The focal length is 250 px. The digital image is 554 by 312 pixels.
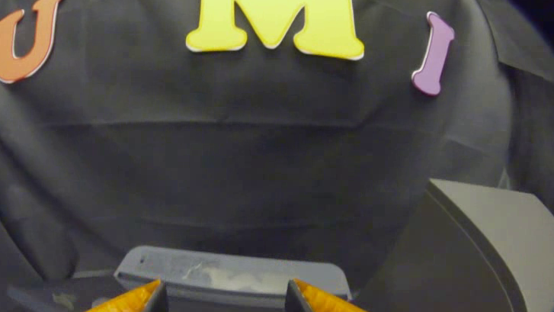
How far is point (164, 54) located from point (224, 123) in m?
0.213

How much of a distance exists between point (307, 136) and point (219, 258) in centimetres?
35.8

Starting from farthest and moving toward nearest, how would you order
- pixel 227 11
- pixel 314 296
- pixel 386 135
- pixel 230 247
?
1. pixel 230 247
2. pixel 386 135
3. pixel 227 11
4. pixel 314 296

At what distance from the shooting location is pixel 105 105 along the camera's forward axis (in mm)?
434

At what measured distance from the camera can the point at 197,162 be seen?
0.540 meters

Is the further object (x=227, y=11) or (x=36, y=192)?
(x=36, y=192)

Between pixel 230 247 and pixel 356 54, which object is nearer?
pixel 356 54

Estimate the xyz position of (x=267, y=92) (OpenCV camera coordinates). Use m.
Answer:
(-0.015, -0.150, 0.492)

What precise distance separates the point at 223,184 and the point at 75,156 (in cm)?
40.3

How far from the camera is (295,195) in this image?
0.622m

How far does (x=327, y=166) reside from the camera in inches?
23.45

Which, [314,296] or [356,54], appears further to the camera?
[356,54]

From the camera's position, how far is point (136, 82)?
429mm

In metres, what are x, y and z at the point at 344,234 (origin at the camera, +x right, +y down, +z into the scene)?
(0.221, 0.271, 0.714)

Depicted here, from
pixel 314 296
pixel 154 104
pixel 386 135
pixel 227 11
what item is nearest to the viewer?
pixel 314 296

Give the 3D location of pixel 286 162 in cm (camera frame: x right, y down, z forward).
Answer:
(2.3, 1.8, 57.5)

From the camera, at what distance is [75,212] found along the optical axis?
0.544m

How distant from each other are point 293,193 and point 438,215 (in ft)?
1.386

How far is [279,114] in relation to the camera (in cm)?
51.7

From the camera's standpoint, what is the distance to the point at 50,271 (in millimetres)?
577

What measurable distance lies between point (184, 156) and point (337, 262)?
648mm

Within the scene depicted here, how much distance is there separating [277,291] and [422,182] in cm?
61.3

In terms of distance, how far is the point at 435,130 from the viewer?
0.584 metres
